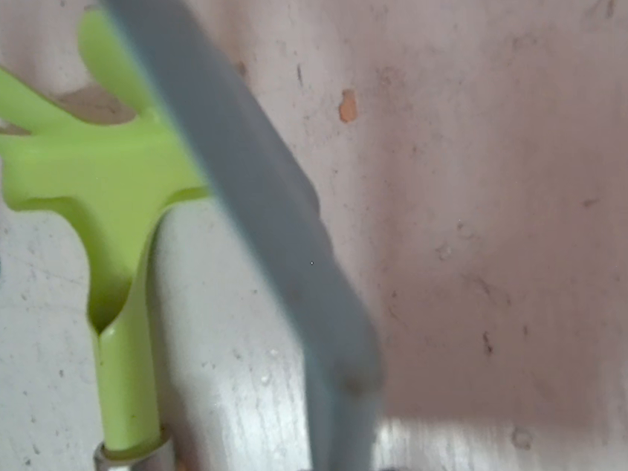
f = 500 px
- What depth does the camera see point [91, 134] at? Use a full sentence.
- In camera coordinates, point [91, 134] has a depth of 12.4 cm.
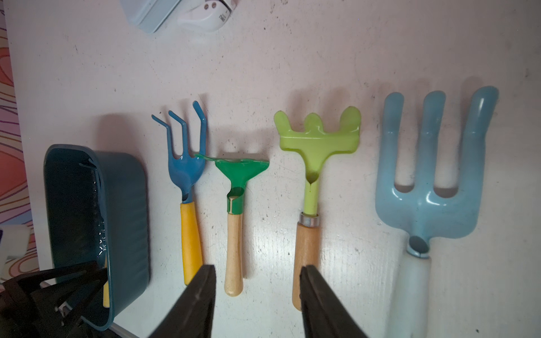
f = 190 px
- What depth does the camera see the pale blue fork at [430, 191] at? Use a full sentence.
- In camera coordinates, the pale blue fork at [430, 191] has a depth of 15.0 cm.
